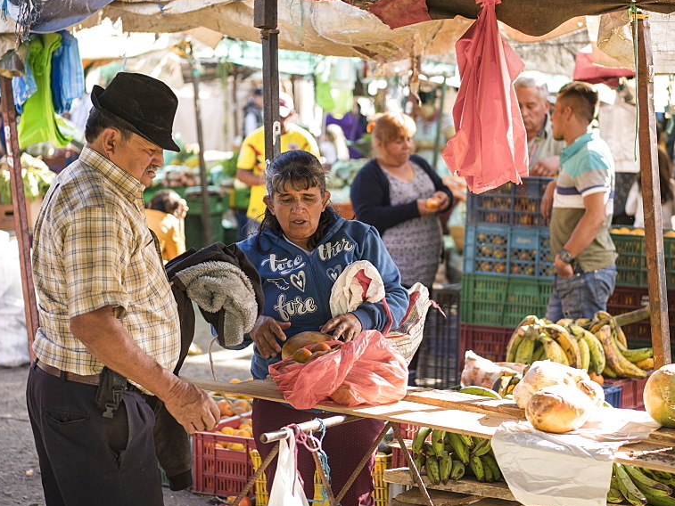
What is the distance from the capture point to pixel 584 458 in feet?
9.28

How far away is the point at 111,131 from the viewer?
279 centimetres

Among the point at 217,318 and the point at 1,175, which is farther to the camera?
the point at 1,175

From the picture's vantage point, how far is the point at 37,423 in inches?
116

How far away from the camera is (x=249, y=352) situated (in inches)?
364

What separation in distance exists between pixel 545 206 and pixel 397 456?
2.33 metres

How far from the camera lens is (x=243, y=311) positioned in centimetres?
329

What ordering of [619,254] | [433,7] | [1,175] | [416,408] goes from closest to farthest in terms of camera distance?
1. [416,408]
2. [433,7]
3. [619,254]
4. [1,175]

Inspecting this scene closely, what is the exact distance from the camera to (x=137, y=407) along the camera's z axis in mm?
2886

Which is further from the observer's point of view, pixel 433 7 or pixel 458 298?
pixel 458 298

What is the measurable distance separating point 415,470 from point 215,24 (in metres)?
3.97

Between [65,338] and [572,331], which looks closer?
[65,338]

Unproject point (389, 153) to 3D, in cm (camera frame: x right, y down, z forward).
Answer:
(39, -74, 643)

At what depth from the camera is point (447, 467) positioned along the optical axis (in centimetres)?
329

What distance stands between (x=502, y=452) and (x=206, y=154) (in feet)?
43.7

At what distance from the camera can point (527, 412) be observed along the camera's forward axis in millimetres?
3095

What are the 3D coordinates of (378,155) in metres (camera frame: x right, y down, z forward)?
(0.31, -0.74, 6.57)

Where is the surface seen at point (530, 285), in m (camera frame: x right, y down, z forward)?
(1.43, 0.24, 6.38)

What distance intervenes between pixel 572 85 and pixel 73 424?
394 cm

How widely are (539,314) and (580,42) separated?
11.5 feet

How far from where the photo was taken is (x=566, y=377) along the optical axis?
10.7 feet

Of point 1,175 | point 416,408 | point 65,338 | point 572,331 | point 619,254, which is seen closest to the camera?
point 65,338

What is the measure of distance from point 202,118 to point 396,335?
18.3 metres
